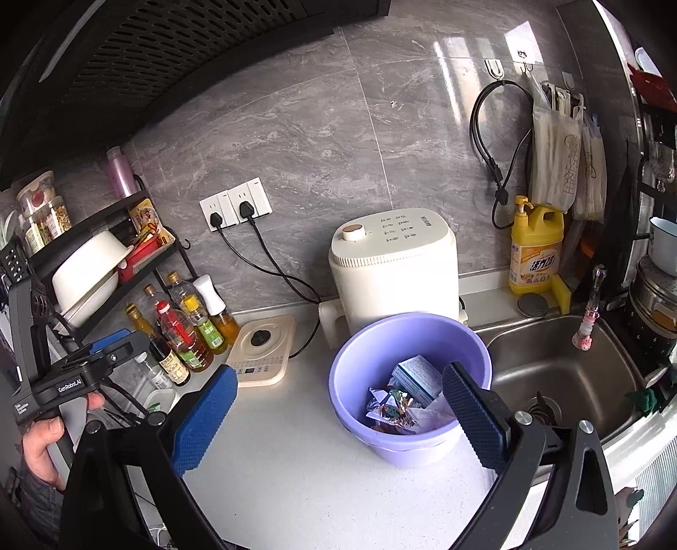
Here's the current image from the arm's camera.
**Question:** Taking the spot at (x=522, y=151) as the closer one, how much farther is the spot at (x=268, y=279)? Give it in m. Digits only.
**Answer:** 0.253

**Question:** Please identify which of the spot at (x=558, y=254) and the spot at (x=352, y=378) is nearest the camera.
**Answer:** spot at (x=352, y=378)

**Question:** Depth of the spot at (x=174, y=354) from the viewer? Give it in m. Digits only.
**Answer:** 0.574

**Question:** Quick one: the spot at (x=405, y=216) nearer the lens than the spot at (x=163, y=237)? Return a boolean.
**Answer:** true

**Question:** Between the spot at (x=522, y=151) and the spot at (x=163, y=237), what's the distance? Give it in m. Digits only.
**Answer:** 0.887

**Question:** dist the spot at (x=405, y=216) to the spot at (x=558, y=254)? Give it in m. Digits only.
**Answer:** 0.396

